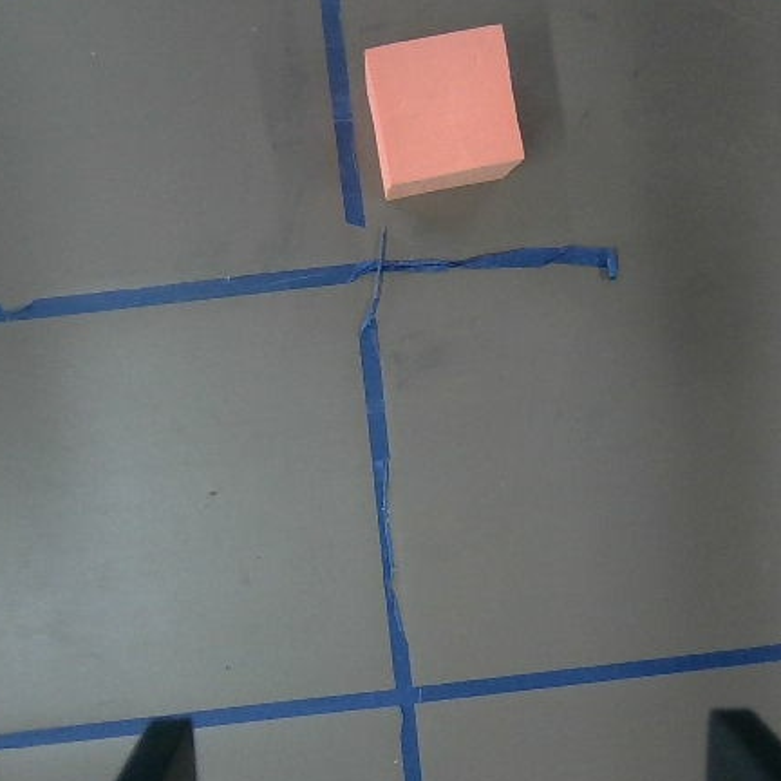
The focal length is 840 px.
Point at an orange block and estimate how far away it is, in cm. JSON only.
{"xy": [443, 112], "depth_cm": 36.7}
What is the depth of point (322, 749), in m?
0.476
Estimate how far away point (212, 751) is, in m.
0.474
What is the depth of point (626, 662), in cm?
47.2
